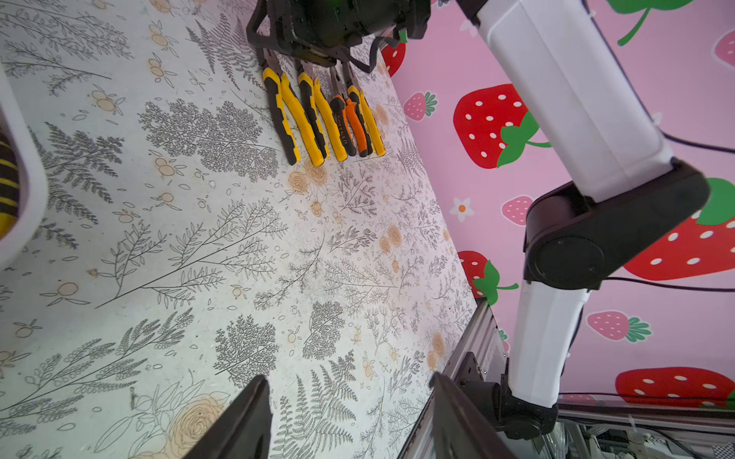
### Along the gripper's forward direction, how far do the fingertips have left to the pliers near 276,80?
Options: 21.0 cm | 30.5 cm | 14.5 cm
30.5 cm

### tell me up or down in the wrist image to point at the pliers near 276,80
Options: up | down
up

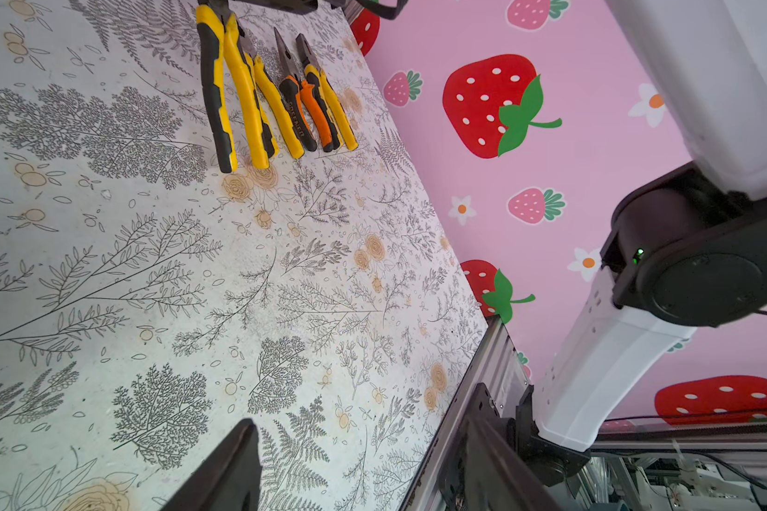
### Along the gripper's forward direction, how far do the fingertips have left to the yellow-and-black pliers near 222,36?
Options: 11.1 cm | 23.0 cm
23.0 cm

### tell me up or down in the wrist image to point at the yellow-and-black pliers near 222,36
Options: up | down
up

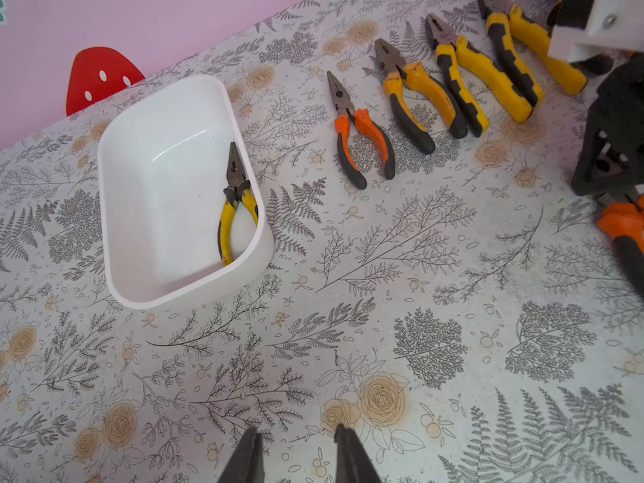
### Along the gripper's forward direction, how far do the fingertips have left to the orange-and-black-handled combination pliers near 367,128?
Options: 27.3 cm | 18.2 cm | 40.8 cm | 61.2 cm
27.3 cm

### tell me up or down in the wrist image to point at the orange-and-black-handled combination pliers near 367,128
Options: down | up
up

